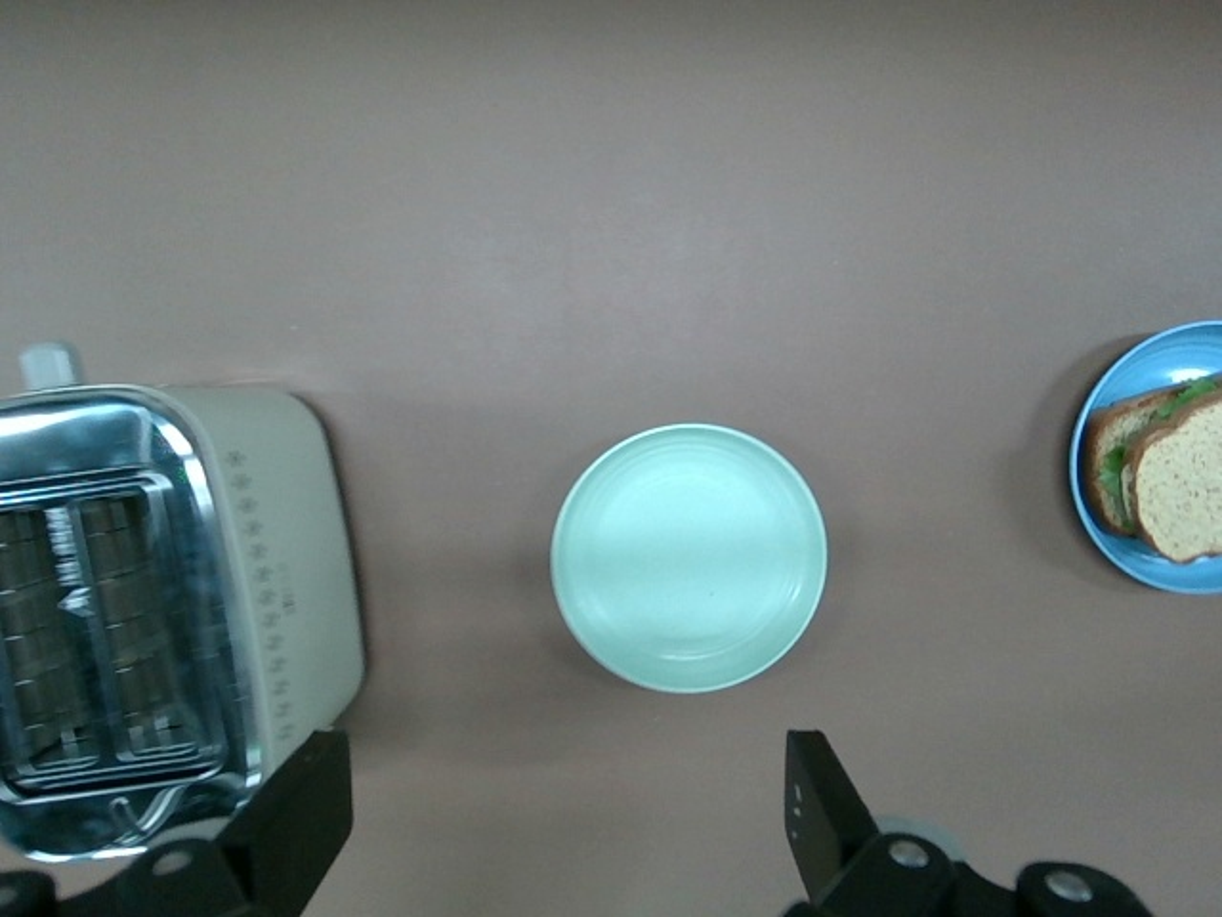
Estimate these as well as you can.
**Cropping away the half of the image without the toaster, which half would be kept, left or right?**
Left.

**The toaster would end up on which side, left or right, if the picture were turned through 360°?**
Left.

